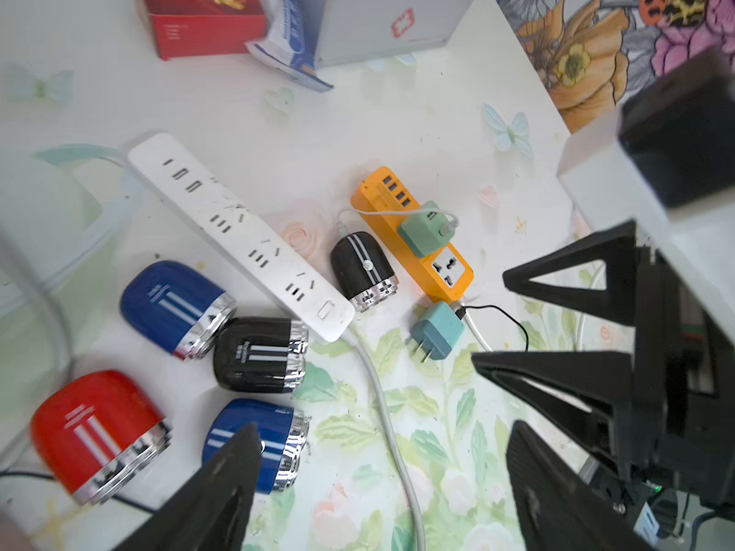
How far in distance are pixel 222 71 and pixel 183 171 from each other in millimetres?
135

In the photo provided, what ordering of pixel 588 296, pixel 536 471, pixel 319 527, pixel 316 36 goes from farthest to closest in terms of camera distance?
pixel 316 36, pixel 319 527, pixel 588 296, pixel 536 471

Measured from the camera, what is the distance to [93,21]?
297 mm

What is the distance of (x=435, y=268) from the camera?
1.091ft

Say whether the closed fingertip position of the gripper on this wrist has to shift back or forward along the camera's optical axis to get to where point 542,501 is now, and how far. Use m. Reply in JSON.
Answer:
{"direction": "back", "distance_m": 0.020}

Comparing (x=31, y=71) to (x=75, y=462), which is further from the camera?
(x=31, y=71)

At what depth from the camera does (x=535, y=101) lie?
53.7 centimetres

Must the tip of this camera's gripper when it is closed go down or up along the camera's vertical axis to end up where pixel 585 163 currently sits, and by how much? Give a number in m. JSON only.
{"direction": "up", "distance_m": 0.084}

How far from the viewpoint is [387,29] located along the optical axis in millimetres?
377

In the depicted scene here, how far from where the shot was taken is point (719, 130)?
3.13 inches

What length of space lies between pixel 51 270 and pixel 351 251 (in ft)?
0.736

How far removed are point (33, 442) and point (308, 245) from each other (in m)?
0.220

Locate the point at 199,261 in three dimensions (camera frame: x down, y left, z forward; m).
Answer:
(-0.012, 0.144, 0.277)

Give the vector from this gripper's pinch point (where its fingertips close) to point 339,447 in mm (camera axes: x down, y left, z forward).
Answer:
(95, 30, 183)

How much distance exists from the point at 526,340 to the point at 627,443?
0.282m

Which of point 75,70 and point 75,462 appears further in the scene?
point 75,70

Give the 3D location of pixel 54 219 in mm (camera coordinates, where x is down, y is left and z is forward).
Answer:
(-40, 237, 250)

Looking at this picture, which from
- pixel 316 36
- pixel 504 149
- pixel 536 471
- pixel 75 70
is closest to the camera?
pixel 536 471

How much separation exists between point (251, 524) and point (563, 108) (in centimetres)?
77.7

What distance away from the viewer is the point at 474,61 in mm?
498

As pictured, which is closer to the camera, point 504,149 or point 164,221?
point 164,221

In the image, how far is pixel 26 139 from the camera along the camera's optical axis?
258mm

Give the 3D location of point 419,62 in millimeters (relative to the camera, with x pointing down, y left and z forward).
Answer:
(-296, -78, 446)

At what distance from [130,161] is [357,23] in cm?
27.0

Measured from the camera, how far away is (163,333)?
232 millimetres

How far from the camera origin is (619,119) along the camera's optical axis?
0.098m

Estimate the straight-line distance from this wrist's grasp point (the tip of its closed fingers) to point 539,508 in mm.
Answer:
43
